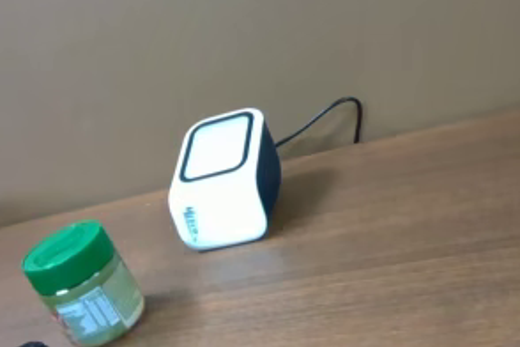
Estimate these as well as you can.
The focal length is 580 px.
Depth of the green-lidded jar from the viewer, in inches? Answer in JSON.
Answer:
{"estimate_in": 16.8}
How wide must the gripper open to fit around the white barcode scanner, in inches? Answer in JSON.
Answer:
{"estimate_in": 4.2}
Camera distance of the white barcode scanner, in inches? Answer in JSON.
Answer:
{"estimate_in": 20.6}
